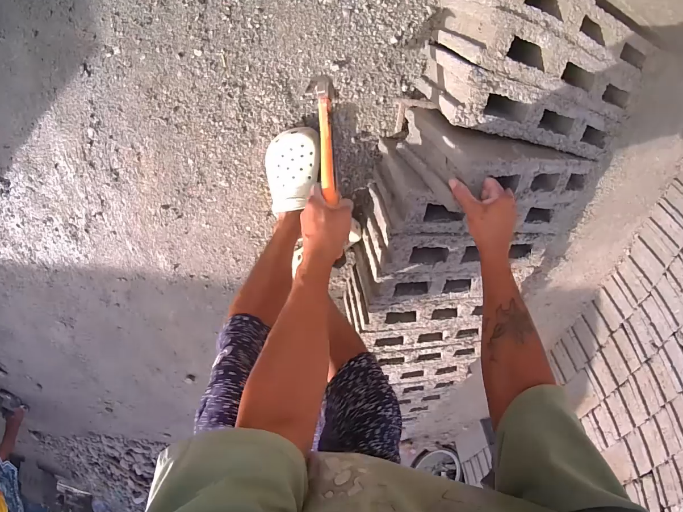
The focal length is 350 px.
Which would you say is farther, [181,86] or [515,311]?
[181,86]

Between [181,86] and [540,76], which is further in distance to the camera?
[181,86]

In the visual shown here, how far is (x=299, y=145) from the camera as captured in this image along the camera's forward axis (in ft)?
2.12

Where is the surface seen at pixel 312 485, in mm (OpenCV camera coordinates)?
(-28, 215, 276)

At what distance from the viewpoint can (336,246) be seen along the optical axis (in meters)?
0.48

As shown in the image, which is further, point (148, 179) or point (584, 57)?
point (148, 179)

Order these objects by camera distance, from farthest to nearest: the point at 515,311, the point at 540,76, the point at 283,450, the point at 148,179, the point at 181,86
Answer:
the point at 148,179 > the point at 181,86 > the point at 540,76 > the point at 515,311 > the point at 283,450

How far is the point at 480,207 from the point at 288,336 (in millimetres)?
314

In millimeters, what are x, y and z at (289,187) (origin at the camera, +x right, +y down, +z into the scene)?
(-105, -140, 698)

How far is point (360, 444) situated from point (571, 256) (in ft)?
3.40

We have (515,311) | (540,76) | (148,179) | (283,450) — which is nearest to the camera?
(283,450)

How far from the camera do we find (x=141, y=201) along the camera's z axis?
0.75m

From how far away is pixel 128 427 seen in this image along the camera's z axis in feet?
5.46

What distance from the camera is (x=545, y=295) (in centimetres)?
119.1

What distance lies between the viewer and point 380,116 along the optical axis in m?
0.68

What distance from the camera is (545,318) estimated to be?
1.30m

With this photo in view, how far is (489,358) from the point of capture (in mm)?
377

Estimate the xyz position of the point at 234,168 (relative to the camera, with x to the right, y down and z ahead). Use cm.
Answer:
(-23.3, -19.2, 72.1)

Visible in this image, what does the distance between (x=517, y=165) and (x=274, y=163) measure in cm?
46.2

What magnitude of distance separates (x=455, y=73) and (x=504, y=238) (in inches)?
10.68

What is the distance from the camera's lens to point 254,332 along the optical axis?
46.5 cm

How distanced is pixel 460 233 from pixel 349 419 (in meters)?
0.39

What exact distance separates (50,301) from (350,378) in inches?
44.48
